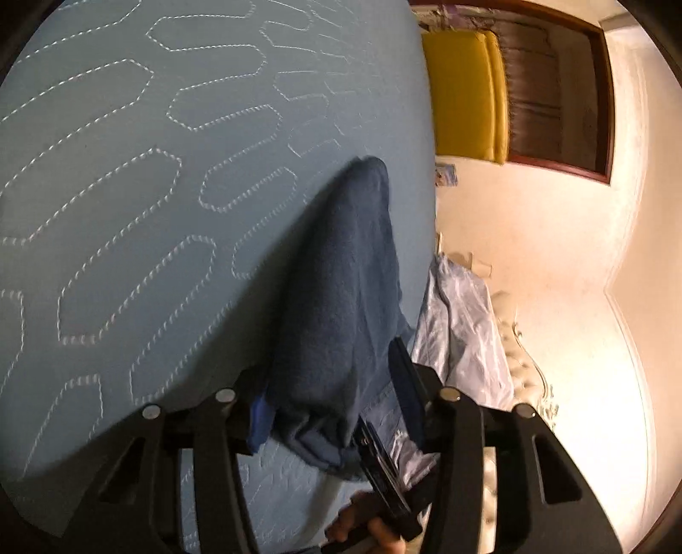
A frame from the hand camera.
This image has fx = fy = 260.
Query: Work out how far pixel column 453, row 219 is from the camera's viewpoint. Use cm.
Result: About 224.6 cm from the camera.
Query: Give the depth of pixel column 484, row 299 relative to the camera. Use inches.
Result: The camera is 56.5 in from pixel column 484, row 299.
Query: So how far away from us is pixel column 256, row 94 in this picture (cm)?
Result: Approximately 10.6 cm.
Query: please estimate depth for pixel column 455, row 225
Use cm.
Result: Around 227.6 cm.
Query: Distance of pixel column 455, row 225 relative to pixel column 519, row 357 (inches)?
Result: Around 52.4 in.
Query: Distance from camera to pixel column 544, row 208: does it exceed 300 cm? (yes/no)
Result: no
